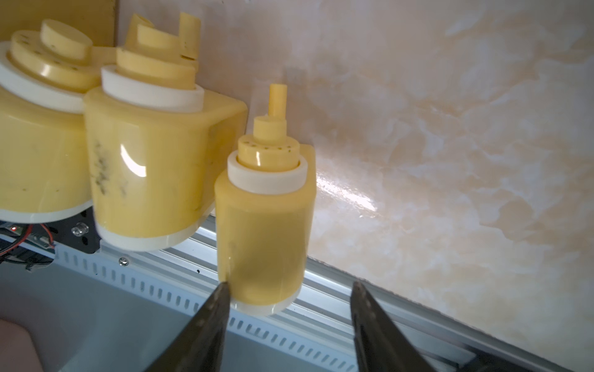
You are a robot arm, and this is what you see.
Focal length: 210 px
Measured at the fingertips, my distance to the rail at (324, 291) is 0.13 meters.
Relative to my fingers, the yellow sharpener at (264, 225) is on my left.
